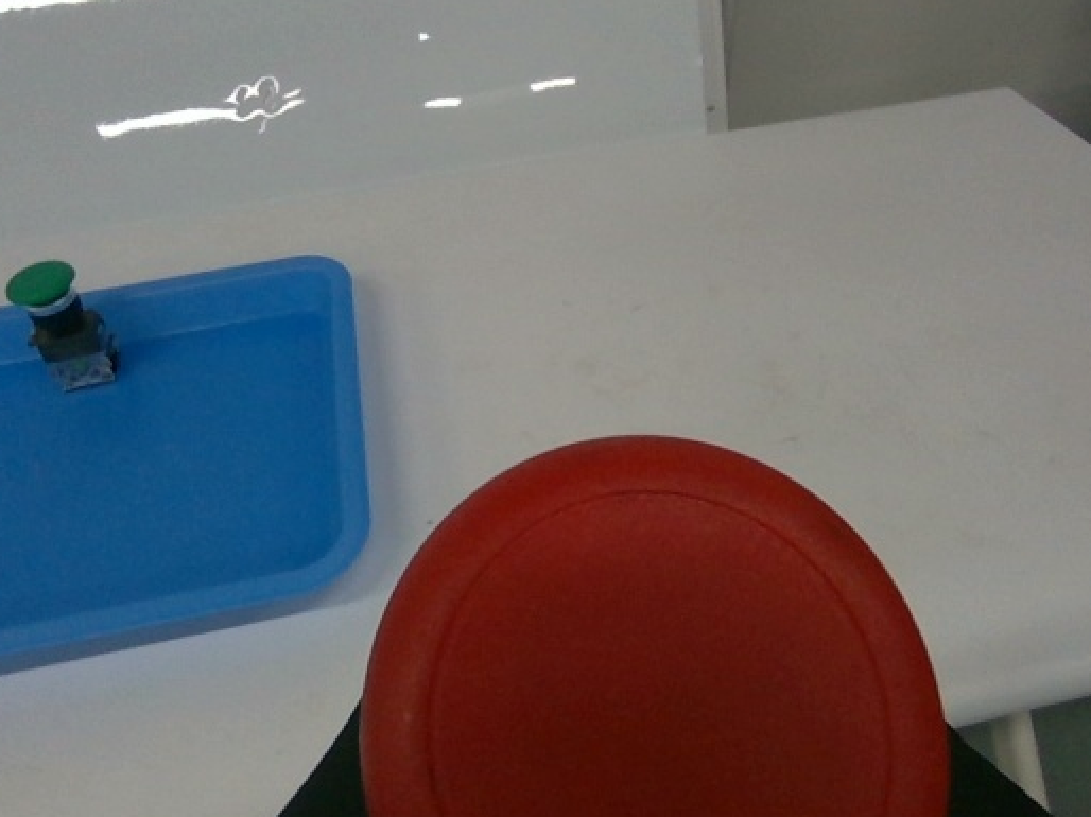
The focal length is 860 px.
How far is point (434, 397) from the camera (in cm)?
50.8
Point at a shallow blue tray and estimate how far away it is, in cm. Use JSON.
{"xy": [236, 455], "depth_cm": 47.7}
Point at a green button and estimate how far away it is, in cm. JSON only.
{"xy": [37, 285], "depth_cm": 47.8}
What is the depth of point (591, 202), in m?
0.65
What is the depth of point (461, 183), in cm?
68.4
